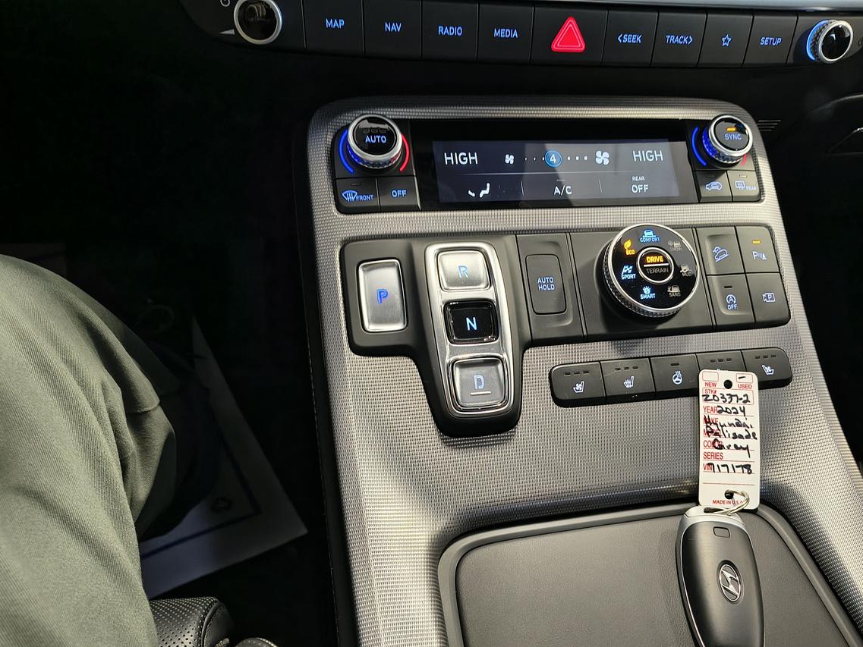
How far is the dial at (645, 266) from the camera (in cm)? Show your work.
Edge pixels: (603, 271), (700, 271)
True size: about 5.4 cm
Apparent size = 700 - 603 = 97 px
Focal length: about 670 px
Depth = focal length * true size / apparent size = 670 * 5.4 / 97 = 37.3 cm
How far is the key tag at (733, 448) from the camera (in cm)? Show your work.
Edge pixels: (729, 371), (729, 510)
True size: about 7.7 cm
Apparent size = 510 - 371 = 139 px
Depth = focal length * true size / apparent size = 670 * 7.7 / 139 = 37.1 cm
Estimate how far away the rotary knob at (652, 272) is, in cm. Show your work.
Edge pixels: (602, 271), (700, 271)
True size: about 5.4 cm
Apparent size = 700 - 602 = 98 px
Depth = focal length * true size / apparent size = 670 * 5.4 / 98 = 36.9 cm
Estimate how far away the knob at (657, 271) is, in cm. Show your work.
Edge pixels: (602, 271), (700, 271)
True size: about 5.4 cm
Apparent size = 700 - 602 = 98 px
Depth = focal length * true size / apparent size = 670 * 5.4 / 98 = 36.9 cm
